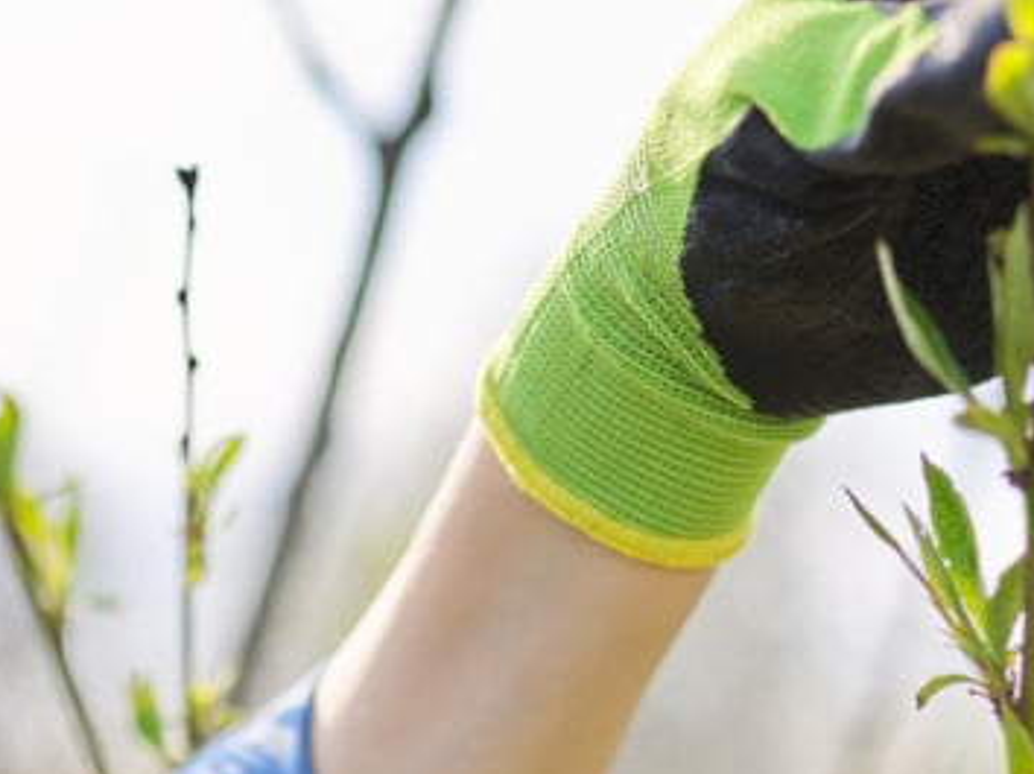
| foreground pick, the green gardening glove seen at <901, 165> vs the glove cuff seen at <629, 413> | the green gardening glove |
